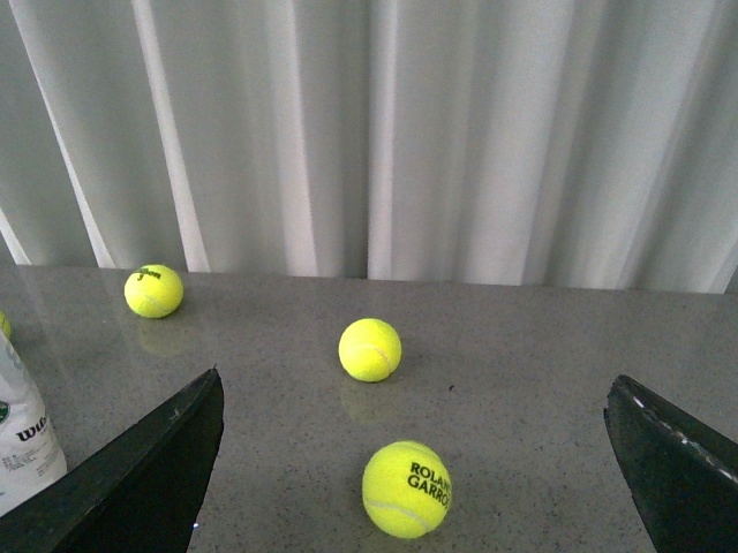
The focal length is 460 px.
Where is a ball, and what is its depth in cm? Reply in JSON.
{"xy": [406, 486], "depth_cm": 32.1}
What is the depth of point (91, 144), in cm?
61.3
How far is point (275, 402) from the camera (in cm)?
47.3
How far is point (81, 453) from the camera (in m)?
0.413
